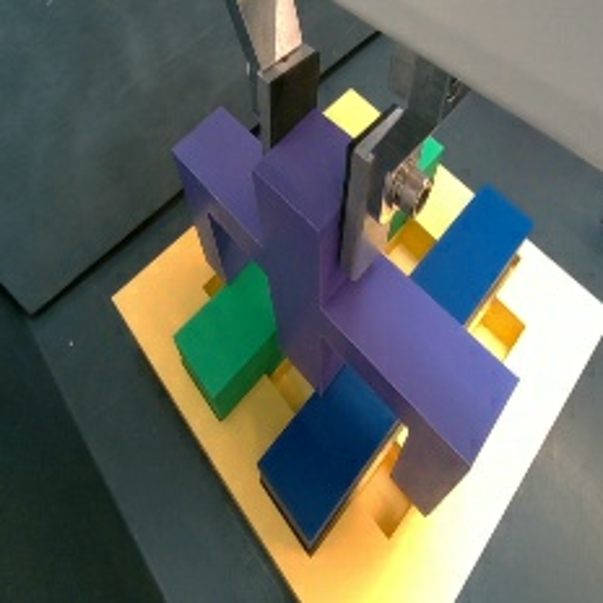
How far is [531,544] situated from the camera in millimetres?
256

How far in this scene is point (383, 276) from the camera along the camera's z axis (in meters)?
0.15

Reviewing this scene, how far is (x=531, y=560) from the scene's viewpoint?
25.3cm

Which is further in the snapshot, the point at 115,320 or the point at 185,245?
the point at 115,320

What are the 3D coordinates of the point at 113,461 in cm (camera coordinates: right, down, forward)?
(-12.7, 8.1, 27.3)

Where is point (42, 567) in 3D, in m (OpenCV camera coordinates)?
(-0.119, 0.092, 0.184)

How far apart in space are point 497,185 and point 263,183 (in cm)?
31.7

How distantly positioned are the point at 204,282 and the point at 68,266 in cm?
13.2

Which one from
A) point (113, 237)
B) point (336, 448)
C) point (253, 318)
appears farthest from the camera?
point (113, 237)

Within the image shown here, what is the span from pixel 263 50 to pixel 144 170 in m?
0.25

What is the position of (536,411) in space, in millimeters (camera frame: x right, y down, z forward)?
(135, 48, 234)

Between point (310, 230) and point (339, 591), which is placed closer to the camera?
point (310, 230)

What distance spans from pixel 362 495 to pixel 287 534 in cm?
6.0

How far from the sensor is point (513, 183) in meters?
0.38

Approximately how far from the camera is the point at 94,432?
0.28 meters

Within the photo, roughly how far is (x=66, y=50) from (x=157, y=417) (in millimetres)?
219

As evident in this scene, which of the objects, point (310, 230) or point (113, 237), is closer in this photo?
point (310, 230)

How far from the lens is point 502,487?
0.22 meters

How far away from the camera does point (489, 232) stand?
0.819 ft

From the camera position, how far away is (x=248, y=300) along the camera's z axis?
0.23m

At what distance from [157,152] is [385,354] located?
0.28m

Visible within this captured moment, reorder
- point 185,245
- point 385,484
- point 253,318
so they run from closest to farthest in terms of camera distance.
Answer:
1. point 253,318
2. point 385,484
3. point 185,245

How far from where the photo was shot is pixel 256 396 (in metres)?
0.24
